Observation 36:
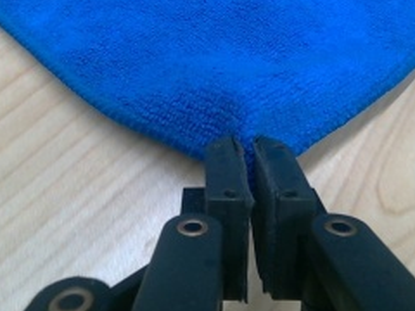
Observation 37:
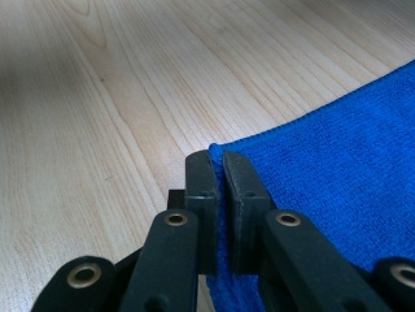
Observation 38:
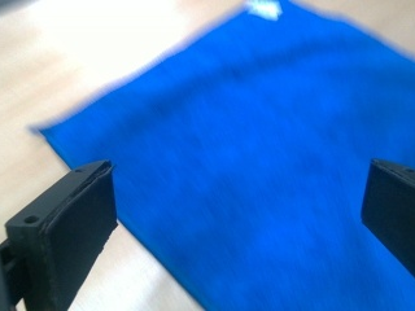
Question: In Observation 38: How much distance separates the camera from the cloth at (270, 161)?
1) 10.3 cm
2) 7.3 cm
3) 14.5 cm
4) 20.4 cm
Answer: 4

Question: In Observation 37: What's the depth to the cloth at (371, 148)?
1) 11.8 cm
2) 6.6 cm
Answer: 1

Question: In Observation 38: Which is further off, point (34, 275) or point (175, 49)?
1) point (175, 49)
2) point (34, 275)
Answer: 1

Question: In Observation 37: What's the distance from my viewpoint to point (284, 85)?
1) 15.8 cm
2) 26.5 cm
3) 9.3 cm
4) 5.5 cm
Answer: 1

